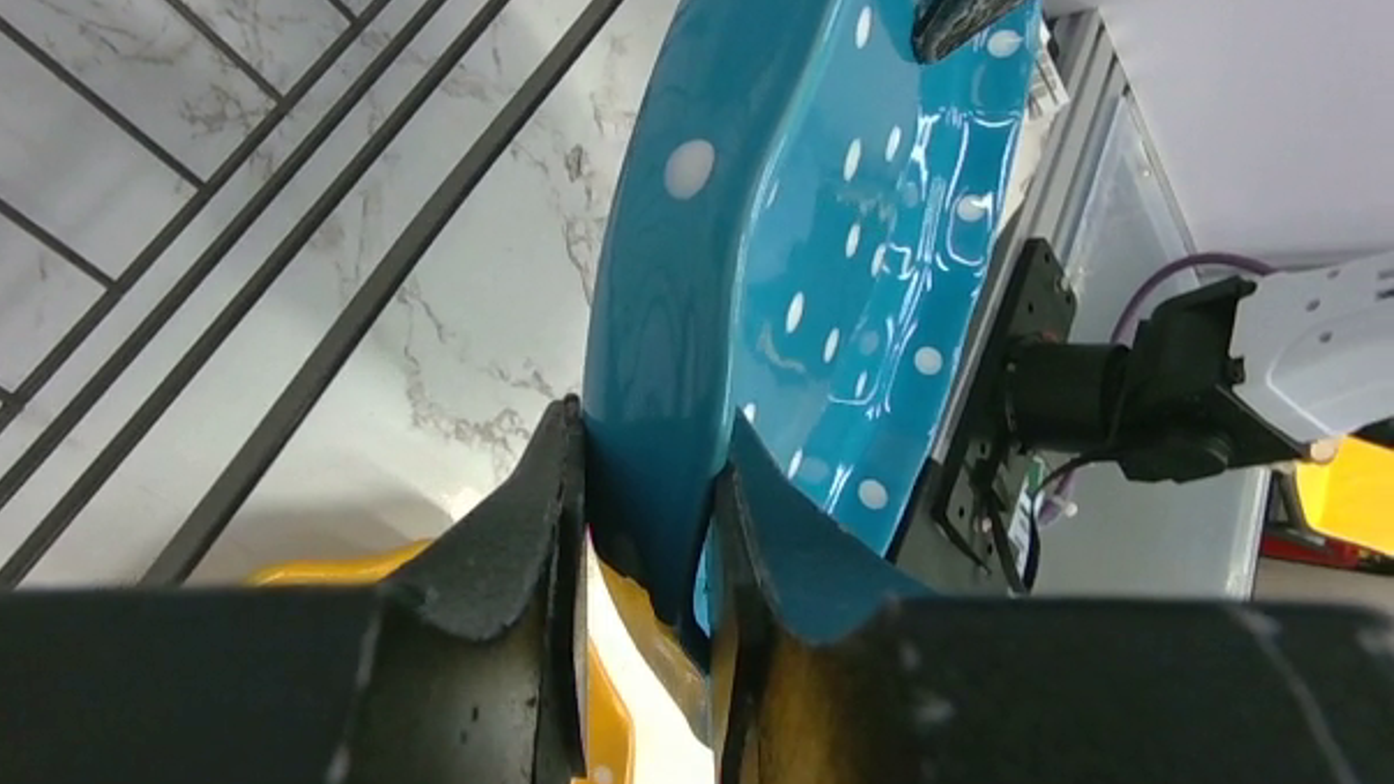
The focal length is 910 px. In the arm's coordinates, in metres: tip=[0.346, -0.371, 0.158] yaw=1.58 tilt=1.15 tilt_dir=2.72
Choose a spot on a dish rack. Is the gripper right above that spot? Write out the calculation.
Dish rack: pixel (70, 40)
Going straight down, the gripper lands at: (321, 409)
Error right in the image ≈ -0.066 m
Error up in the image ≈ 0.089 m
Image right, in the arm's axes = (cos(yaw), sin(yaw)) = (cos(1.58), sin(1.58)) = (-0.009, 1.000)
Image up, in the arm's axes = (-sin(yaw), cos(yaw)) = (-1.000, -0.009)
Move = error right × image right + error up × image up = -0.066 × (-0.009, 1.000) + 0.089 × (-1.000, -0.009) = (-0.088, -0.067) m
Goal = tip + move = (0.346, -0.371) + (-0.088, -0.067) = (0.258, -0.438) m
Distance to move = √((-0.088)² + (-0.067)²) = 0.111 m
Lined up (within 0.02 m)? 0.111 ≥ 0.02, so no
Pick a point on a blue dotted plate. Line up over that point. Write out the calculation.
Blue dotted plate: pixel (805, 218)
Going straight down, the gripper lands at: (321, 409)
Error right in the image ≈ 0.054 m
Error up in the image ≈ 0.042 m
Image right, in the arm's axes = (cos(yaw), sin(yaw)) = (cos(1.58), sin(1.58)) = (-0.009, 1.000)
Image up, in the arm's axes = (-sin(yaw), cos(yaw)) = (-1.000, -0.009)
Move = error right × image right + error up × image up = 0.054 × (-0.009, 1.000) + 0.042 × (-1.000, -0.009) = (-0.042, 0.054) m
Goal = tip + move = (0.346, -0.371) + (-0.042, 0.054) = (0.304, -0.317) m
Distance to move = √((-0.042)² + 0.054²) = 0.068 m
Lined up before moving (within 0.02 m)? 0.068 ≥ 0.02, so no
